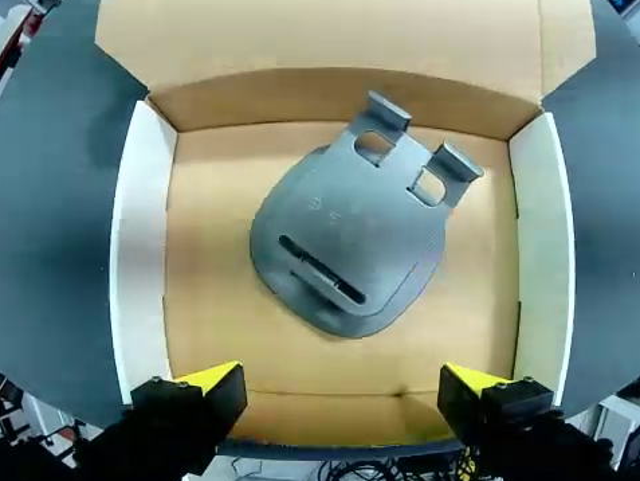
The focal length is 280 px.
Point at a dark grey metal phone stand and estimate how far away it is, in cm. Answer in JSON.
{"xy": [348, 233], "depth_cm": 11.0}
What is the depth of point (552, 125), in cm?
9.1
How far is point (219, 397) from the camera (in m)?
0.08
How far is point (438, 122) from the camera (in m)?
0.12
